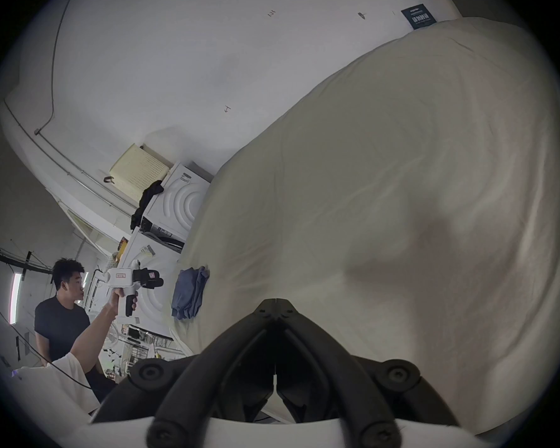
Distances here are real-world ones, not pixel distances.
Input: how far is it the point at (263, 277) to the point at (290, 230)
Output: Looks like 10cm.
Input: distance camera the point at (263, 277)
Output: Depth: 31cm.
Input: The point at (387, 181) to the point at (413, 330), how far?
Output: My estimate is 18cm.
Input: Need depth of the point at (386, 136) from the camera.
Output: It's roughly 24cm from the lens.
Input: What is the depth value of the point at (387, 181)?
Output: Its depth is about 21cm.
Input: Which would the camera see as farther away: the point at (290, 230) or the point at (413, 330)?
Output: My answer is the point at (290, 230).
